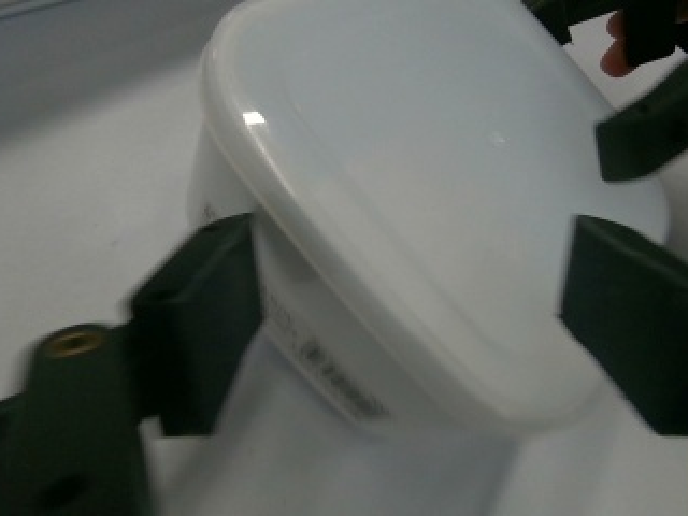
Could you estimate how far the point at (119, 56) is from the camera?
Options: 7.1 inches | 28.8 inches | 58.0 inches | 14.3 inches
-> 7.1 inches
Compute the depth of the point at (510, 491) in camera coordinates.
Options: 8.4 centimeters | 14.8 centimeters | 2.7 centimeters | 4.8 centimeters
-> 14.8 centimeters
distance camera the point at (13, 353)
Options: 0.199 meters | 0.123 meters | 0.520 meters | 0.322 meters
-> 0.123 meters
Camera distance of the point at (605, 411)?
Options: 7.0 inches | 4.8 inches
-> 7.0 inches
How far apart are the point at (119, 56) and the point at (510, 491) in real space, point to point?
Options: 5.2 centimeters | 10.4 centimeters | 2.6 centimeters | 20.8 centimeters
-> 20.8 centimeters
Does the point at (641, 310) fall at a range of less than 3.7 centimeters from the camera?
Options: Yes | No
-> No
